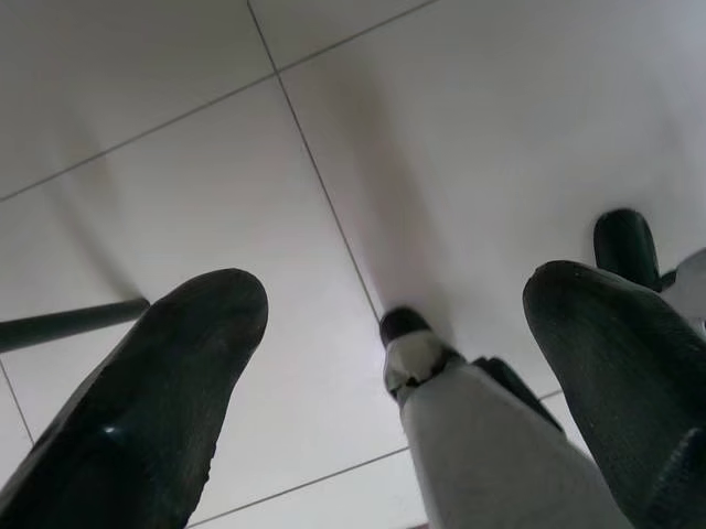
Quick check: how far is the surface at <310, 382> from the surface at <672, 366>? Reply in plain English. I get 0.607 m.
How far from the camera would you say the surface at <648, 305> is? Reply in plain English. It's roughly 0.070 m from the lens.
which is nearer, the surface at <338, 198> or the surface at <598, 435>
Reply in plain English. the surface at <598, 435>
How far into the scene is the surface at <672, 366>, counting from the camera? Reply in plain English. Estimated at 0.061 m.
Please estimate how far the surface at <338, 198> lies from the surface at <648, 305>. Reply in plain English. Just about 0.575 m.
